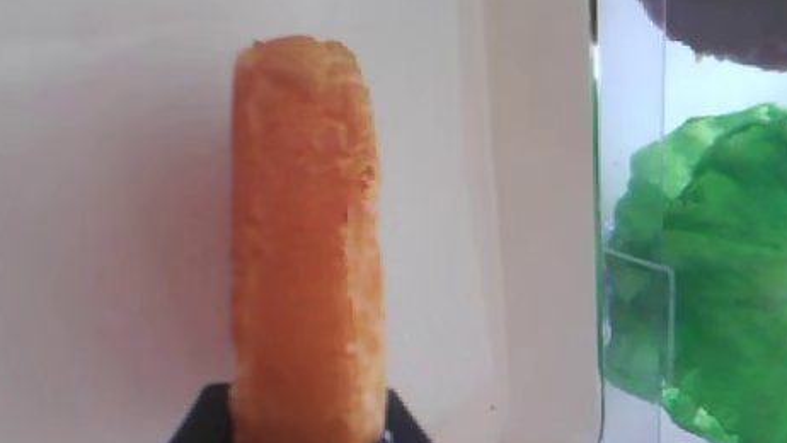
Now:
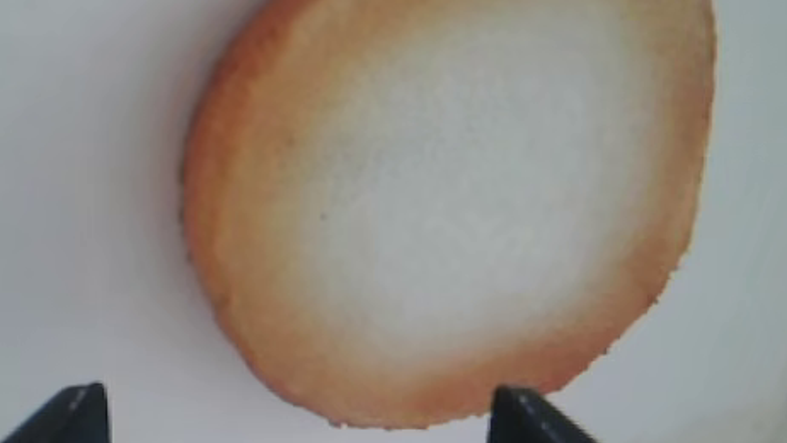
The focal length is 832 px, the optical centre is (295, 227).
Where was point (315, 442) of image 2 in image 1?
out of view
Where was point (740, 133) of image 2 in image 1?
hidden
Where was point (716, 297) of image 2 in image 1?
[398, 312]
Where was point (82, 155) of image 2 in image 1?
out of view
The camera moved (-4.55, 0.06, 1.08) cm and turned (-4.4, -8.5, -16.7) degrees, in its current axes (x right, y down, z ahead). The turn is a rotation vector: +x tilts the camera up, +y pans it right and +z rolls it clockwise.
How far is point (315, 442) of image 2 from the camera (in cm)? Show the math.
In image 1: out of view, so can't triangulate
Depth ≈ 17.5 cm
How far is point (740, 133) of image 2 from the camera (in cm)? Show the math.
In image 1: hidden, so can't triangulate
Depth ≈ 17.1 cm
